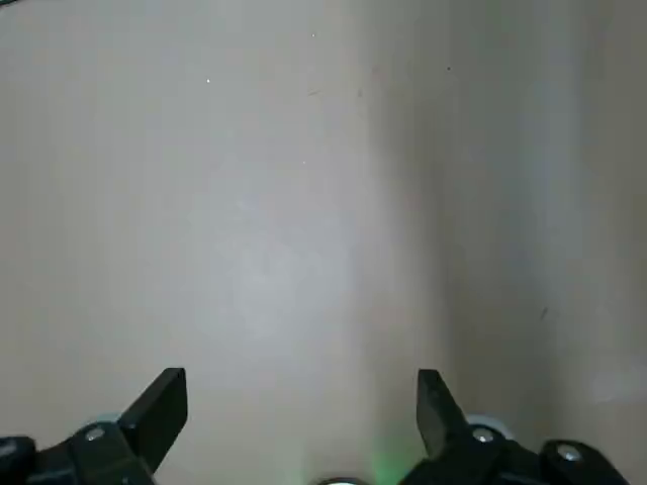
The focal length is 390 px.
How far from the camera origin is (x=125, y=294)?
624mm

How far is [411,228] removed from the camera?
1.921 feet

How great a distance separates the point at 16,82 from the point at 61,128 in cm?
8.5

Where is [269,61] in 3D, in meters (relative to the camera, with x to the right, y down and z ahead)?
(-0.078, -0.260, 0.543)

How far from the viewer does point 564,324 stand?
0.608m

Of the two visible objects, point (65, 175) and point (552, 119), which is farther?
point (65, 175)

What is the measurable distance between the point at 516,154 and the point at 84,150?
2.067ft

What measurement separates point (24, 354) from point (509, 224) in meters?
0.810

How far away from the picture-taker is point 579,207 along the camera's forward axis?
1.863 feet

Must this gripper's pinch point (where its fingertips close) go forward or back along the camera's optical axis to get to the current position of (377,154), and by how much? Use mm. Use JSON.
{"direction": "forward", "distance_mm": 408}

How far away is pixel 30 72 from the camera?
55.7 cm

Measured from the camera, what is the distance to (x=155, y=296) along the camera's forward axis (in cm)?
62.4

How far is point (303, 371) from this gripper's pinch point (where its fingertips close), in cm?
51.1

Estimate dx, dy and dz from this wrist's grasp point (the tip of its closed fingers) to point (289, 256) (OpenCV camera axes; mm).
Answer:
(-46, -38, 446)

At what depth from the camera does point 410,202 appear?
57.7cm

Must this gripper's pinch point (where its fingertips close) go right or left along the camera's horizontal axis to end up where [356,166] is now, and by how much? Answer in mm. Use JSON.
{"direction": "right", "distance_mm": 53}

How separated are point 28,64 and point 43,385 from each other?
51.4 cm

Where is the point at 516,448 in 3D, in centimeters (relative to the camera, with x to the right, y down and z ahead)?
(4.9, 5.1, 9.9)

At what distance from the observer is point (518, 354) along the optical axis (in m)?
0.621

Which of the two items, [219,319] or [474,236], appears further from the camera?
[219,319]

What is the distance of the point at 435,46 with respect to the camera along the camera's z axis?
531 mm

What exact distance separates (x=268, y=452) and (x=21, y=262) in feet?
1.679

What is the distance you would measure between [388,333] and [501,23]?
470mm

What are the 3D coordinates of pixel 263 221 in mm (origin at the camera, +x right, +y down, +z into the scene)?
(-93, -40, 592)

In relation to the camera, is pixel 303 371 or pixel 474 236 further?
pixel 303 371

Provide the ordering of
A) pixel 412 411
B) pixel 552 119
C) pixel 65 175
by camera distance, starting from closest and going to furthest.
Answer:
pixel 552 119 → pixel 65 175 → pixel 412 411

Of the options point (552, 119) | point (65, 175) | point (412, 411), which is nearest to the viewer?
point (552, 119)
